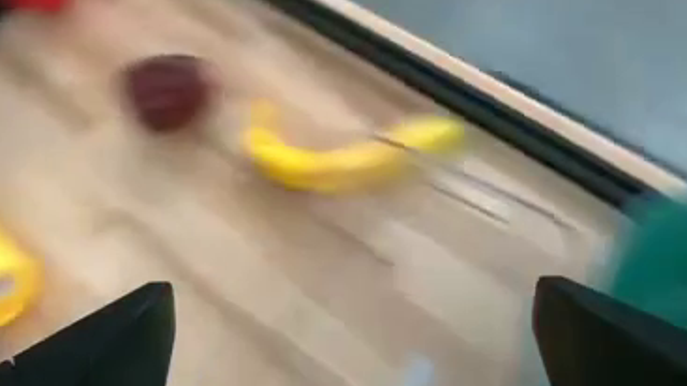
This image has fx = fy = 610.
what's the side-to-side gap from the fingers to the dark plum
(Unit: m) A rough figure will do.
left 0.13
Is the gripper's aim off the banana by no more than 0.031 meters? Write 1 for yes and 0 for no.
0
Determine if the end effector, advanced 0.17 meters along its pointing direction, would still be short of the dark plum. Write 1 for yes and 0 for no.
1
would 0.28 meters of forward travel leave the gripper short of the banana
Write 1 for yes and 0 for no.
1
